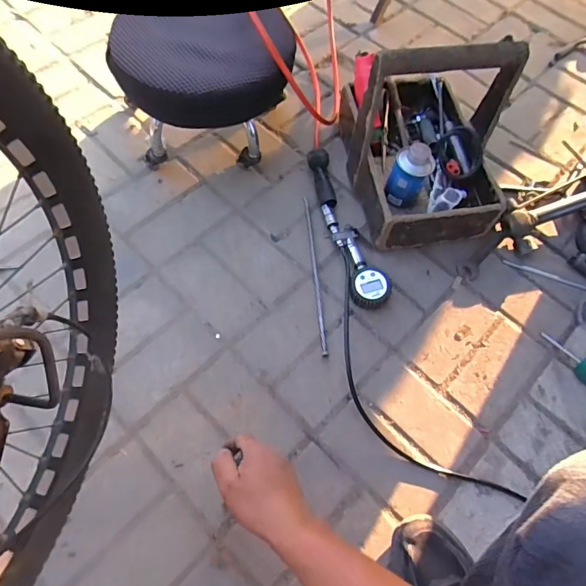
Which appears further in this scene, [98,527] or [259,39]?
[259,39]

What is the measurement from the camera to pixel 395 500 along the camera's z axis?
628mm

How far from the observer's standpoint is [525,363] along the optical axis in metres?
0.723

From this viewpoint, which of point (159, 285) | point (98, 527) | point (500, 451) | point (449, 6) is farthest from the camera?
point (449, 6)

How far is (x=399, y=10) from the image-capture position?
1123 millimetres

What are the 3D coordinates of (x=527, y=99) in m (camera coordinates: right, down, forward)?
(0.548, -0.453, 1.001)

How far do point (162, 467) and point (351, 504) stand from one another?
0.927 feet

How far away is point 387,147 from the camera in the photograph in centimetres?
83.0

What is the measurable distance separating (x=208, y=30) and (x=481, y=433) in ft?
2.637

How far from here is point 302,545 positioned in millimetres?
369

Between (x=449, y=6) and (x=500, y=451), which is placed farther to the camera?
(x=449, y=6)

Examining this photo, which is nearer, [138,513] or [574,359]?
[138,513]

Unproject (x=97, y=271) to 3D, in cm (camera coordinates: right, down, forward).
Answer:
(-22.2, -2.4, 48.5)

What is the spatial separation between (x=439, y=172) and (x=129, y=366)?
2.137ft

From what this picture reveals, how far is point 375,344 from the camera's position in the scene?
73.3 cm

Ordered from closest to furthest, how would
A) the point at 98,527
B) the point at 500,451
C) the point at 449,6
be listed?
the point at 98,527 < the point at 500,451 < the point at 449,6

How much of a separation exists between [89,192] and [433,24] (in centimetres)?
105.1

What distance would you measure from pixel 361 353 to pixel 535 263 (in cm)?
37.4

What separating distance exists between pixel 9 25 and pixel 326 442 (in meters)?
1.188

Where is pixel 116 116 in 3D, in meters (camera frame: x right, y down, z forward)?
(-0.378, -0.378, 0.919)

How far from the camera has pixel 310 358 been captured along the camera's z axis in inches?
28.05

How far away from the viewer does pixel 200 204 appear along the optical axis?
836 mm

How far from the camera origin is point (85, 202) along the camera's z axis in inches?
17.55
